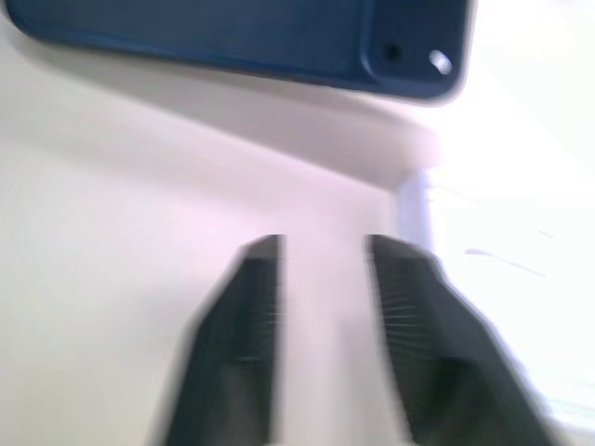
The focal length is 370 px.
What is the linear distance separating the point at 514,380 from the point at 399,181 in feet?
0.404

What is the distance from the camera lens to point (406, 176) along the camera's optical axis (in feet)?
0.579

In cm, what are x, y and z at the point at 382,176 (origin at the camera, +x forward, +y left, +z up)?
(17.0, -4.2, 2.2)

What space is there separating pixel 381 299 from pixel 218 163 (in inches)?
3.23

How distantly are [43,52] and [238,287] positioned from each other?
11.8cm

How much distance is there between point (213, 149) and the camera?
0.139 metres

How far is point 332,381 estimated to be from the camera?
84mm

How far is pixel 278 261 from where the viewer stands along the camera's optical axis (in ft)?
0.279

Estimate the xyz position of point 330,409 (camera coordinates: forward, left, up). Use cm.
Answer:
(8.2, -0.9, -4.2)

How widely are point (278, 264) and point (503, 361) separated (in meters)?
0.047

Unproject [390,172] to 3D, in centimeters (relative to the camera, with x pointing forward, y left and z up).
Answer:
(17.3, -4.6, 2.4)

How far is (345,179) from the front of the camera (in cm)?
15.9

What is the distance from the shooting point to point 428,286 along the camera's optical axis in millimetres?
72

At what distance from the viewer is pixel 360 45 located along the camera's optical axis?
0.118 m

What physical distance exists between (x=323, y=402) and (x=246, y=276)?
3.5cm

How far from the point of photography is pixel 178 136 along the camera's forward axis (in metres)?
0.136

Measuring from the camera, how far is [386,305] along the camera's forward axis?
0.264ft
